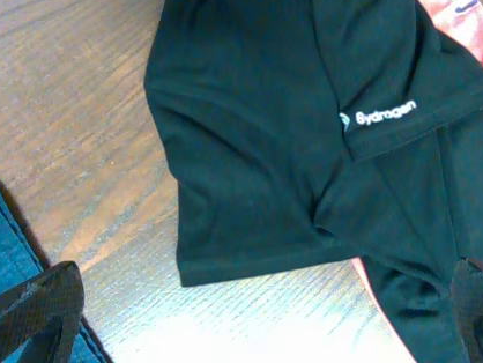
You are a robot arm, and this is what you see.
The small white logo seen at 365,119, left or right of the fingertips, and how much? Report lengths in inches. No need to be exact. Count right as positive. 3
Report the depth value at the small white logo seen at 365,119. Report lengths in inches. No need to be exact. 12
